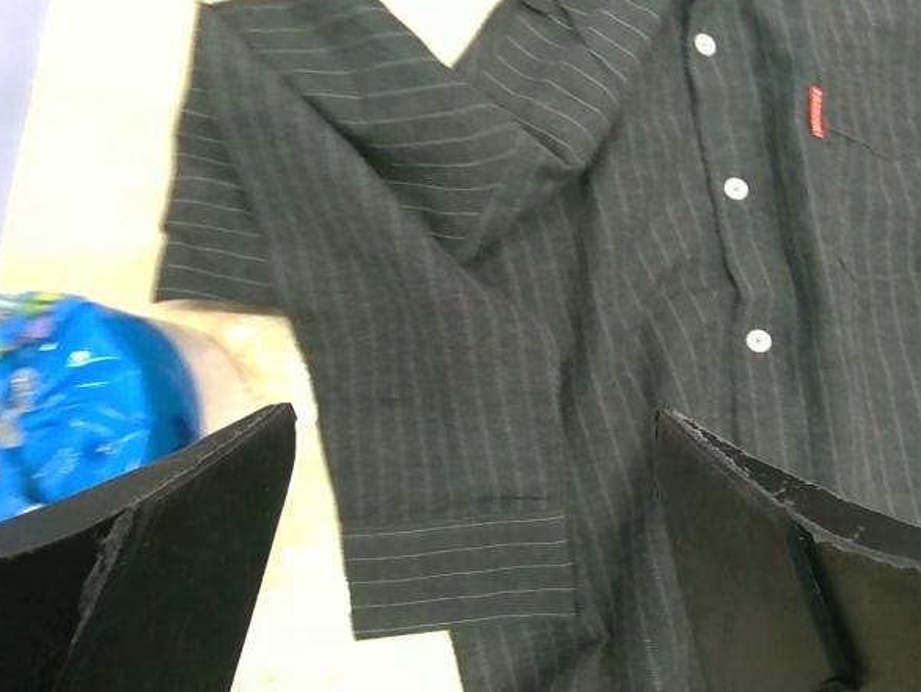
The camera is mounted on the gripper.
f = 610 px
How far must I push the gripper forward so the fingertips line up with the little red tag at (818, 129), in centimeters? Something like 21.2 centimeters.
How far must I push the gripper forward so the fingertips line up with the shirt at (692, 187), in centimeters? Something like 18.9 centimeters.
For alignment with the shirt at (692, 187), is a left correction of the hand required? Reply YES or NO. NO.
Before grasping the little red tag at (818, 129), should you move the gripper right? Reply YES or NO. YES.
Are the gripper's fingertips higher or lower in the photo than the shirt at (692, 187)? The gripper's fingertips are lower in the photo.
